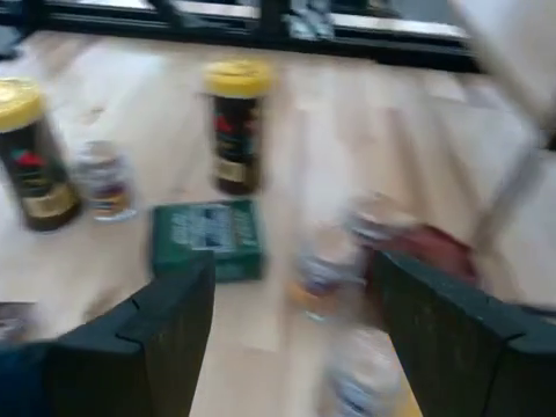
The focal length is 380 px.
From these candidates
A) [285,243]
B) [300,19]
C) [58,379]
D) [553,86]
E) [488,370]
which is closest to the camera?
[58,379]

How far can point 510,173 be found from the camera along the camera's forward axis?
0.387 m

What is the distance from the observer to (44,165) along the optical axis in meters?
0.254

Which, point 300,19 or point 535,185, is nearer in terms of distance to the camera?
point 535,185

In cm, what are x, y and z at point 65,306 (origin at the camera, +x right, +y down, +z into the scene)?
(-14.4, 6.6, 24.7)

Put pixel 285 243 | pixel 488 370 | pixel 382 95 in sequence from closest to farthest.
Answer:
pixel 488 370, pixel 285 243, pixel 382 95

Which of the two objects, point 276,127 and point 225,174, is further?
point 276,127

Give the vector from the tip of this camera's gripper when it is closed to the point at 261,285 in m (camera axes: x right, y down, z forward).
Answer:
(-0.018, 0.038, 0.162)

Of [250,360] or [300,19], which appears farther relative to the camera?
[300,19]

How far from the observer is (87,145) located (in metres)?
0.279

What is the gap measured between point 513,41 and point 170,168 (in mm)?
285

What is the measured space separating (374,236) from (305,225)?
82mm

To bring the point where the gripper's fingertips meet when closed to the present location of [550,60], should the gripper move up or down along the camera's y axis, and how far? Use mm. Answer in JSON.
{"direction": "up", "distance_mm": 104}

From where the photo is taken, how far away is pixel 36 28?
558 millimetres

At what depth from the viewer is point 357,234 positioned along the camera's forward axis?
0.814 feet

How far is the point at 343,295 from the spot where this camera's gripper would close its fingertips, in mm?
145

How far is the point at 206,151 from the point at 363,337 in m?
0.254

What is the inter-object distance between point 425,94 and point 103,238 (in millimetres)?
423

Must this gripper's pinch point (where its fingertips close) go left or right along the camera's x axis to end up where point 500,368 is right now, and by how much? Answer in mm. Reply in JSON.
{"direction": "right", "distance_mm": 29}

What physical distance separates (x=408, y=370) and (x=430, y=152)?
35.4 centimetres

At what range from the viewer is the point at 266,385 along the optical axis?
223mm

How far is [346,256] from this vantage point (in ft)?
0.733

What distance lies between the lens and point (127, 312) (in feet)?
0.224

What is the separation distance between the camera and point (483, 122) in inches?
17.86

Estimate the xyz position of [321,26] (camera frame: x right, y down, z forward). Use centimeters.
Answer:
(6.4, -27.0, 55.5)

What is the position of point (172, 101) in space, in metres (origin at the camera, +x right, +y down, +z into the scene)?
(-0.126, -0.127, 0.439)
